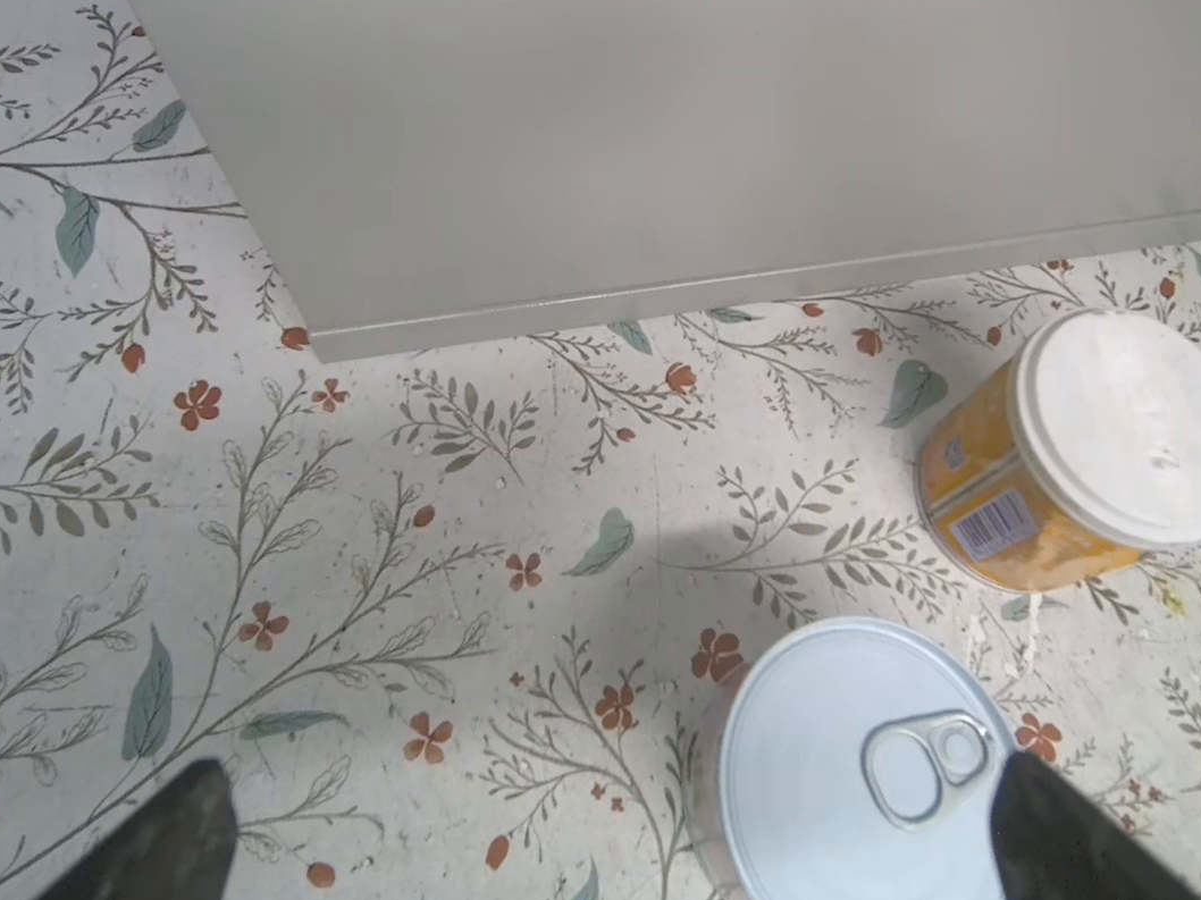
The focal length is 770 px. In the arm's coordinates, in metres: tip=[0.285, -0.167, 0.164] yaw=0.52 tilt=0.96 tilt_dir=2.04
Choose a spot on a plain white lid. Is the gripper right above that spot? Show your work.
Plain white lid: at (1125, 411)
Spot straight below the gripper: (565, 803)
Gap right in the picture ≈ 0.150 m
Gap up in the picture ≈ 0.087 m
Picture right, in the arm's axes = (cos(yaw), sin(yaw)) = (cos(0.52), sin(0.52)) = (0.868, 0.497)
Picture up, in the arm's axes = (-sin(yaw), cos(yaw)) = (-0.497, 0.868)
Move = gap right × picture right + gap up × picture up = 0.150 × (0.868, 0.497) + 0.087 × (-0.497, 0.868) = (0.087, 0.150) m
Target = tip + move = (0.285, -0.167) + (0.087, 0.150) = (0.372, -0.017) m
Distance to move = √(0.087² + 0.150²) = 0.173 m
Lined up (within 0.02 m)? 0.173 ≥ 0.02, so no
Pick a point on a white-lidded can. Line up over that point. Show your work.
White-lidded can: at (853, 742)
Spot straight below the gripper: (565, 803)
Gap right in the picture ≈ 0.066 m
Gap up in the picture ≈ 0.011 m
Picture right, in the arm's axes = (cos(yaw), sin(yaw)) = (cos(0.52), sin(0.52)) = (0.868, 0.497)
Picture up, in the arm's axes = (-sin(yaw), cos(yaw)) = (-0.497, 0.868)
Move = gap right × picture right + gap up × picture up = 0.066 × (0.868, 0.497) + 0.011 × (-0.497, 0.868) = (0.052, 0.042) m
Target = tip + move = (0.285, -0.167) + (0.052, 0.042) = (0.337, -0.125) m
Distance to move = √(0.052² + 0.042²) = 0.067 m
Lined up before moving (within 0.02 m)? 0.067 ≥ 0.02, so no
